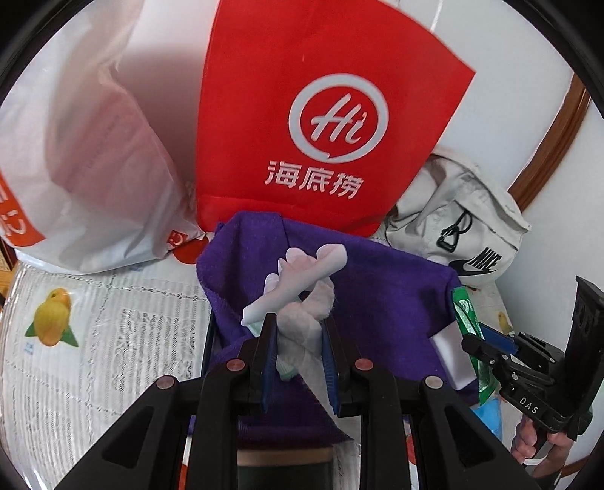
Q1. Out of the spot at pixel [458, 270] and the crumpled tissue at [308, 321], which is closer in?
A1. the crumpled tissue at [308, 321]

Q2. Distance of the spot at pixel [336, 109] from camera < 8 centimetres? Yes or no?
A2. no

Q3. I'm wondering how far the spot at pixel [458, 270] is from the crumpled tissue at [308, 321].
A3. 32 centimetres

Q4. Tell me how far into the scene the spot at pixel [236, 144] sits, measured from the camera.
A4. 17 centimetres

Q5. How far away from the viewer does the spot at pixel [373, 193] sit?
A5. 24 centimetres

Q6. Estimate how far from the lens the spot at pixel [316, 431] is.
A6. 14 centimetres

Q7. Please tell me the depth of the spot at pixel [216, 343] as seen from the camera.
A7. 16 centimetres

